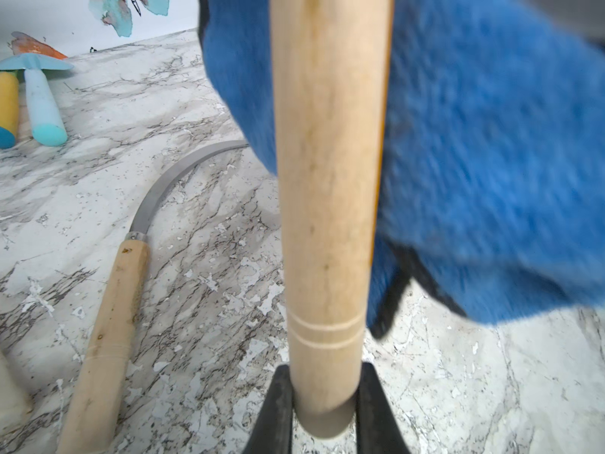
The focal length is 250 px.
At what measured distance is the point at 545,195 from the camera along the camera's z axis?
45mm

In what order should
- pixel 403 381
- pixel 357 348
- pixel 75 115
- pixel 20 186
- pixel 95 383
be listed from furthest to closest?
pixel 75 115
pixel 20 186
pixel 403 381
pixel 95 383
pixel 357 348

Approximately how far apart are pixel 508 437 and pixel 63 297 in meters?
0.336

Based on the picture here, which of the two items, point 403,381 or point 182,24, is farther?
point 182,24

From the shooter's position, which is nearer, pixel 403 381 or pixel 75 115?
pixel 403 381

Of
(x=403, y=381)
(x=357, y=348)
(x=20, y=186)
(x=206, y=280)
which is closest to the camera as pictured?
(x=357, y=348)

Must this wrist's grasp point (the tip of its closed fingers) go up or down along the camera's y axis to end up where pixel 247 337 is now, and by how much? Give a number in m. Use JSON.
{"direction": "down", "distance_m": 0.026}

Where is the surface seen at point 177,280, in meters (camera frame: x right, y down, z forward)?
(-0.101, 0.041, 0.213)

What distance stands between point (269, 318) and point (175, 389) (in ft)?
0.241

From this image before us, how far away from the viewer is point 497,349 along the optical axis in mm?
201

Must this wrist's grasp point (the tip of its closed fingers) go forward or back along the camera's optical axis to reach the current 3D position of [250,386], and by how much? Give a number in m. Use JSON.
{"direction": "forward", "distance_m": 0.081}

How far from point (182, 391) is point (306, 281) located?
16.7 centimetres

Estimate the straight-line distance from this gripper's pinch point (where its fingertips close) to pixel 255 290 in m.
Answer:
0.126

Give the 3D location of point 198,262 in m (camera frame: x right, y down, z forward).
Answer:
(-0.088, 0.029, 0.223)

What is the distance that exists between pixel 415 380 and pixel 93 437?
0.205 meters

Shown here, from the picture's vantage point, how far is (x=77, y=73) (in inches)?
14.12

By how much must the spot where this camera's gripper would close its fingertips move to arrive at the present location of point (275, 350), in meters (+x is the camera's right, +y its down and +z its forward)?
(-0.025, 0.034, 0.094)

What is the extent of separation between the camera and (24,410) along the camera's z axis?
0.155 meters

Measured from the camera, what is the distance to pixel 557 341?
210 mm

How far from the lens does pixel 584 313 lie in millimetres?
227

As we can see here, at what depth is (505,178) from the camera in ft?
0.151

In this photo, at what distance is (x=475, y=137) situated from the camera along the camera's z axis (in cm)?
4.6

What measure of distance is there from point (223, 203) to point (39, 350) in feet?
0.529

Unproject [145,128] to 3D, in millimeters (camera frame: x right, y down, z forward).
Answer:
(-184, -108, 311)

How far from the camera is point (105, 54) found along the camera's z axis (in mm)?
393

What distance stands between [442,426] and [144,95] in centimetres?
45.5

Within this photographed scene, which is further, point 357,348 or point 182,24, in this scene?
point 182,24
